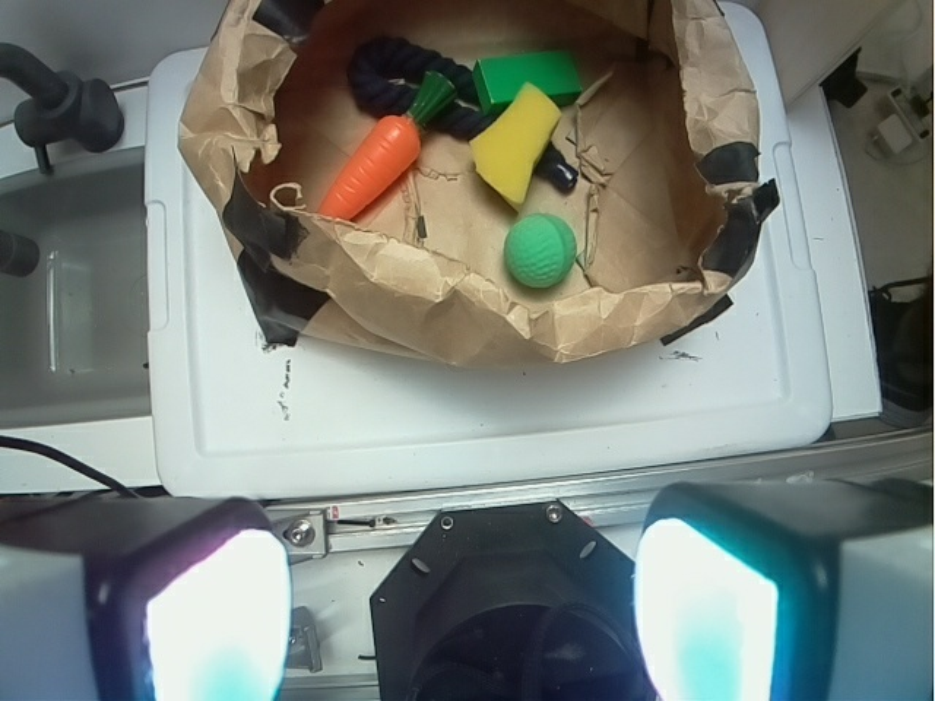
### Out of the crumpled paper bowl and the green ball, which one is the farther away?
The green ball

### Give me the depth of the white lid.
0.280 meters

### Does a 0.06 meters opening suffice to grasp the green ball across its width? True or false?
True

